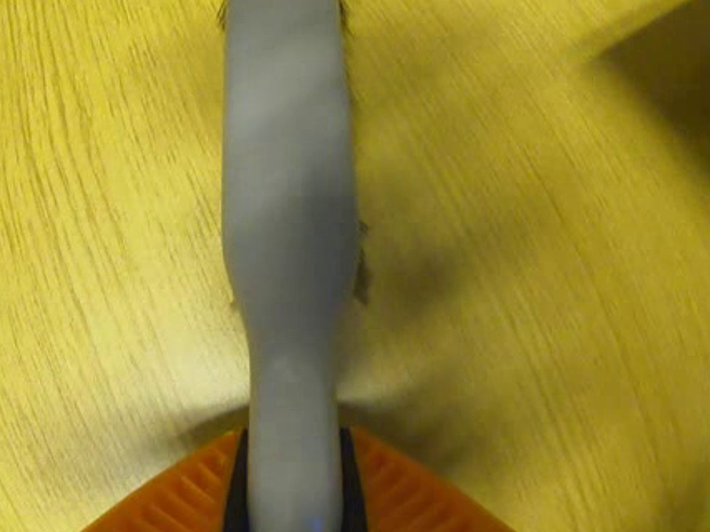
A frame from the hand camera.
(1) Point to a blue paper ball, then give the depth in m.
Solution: blue paper ball not visible
